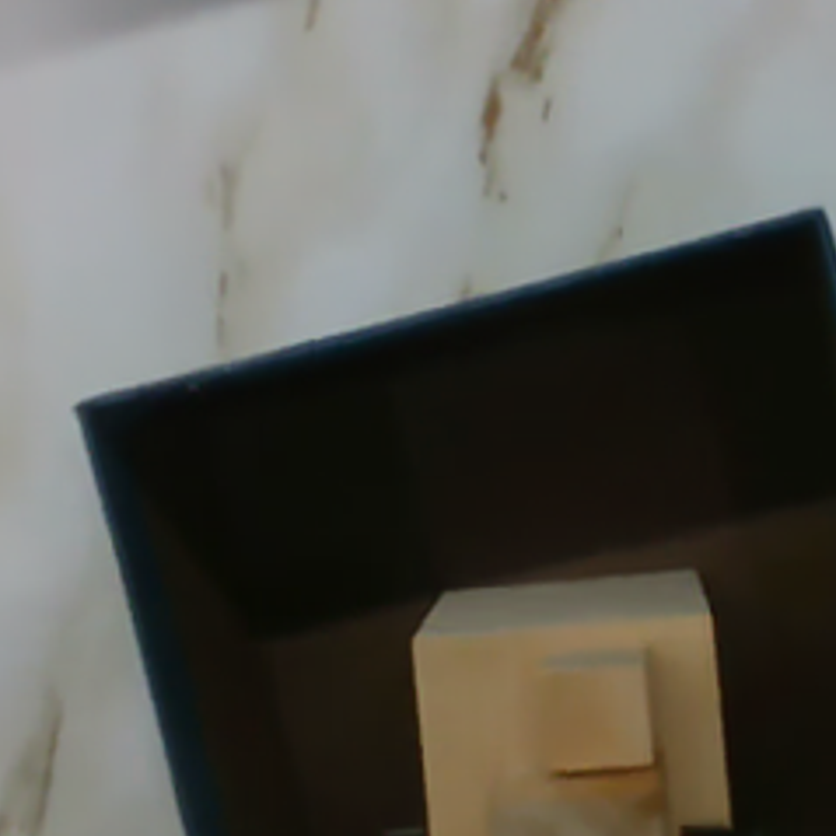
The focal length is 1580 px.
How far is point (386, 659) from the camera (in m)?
0.367
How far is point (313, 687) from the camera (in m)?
0.368
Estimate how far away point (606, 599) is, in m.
0.334
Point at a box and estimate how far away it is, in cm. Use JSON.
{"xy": [610, 421], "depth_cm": 36.1}
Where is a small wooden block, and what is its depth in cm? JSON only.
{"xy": [592, 697], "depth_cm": 28.7}
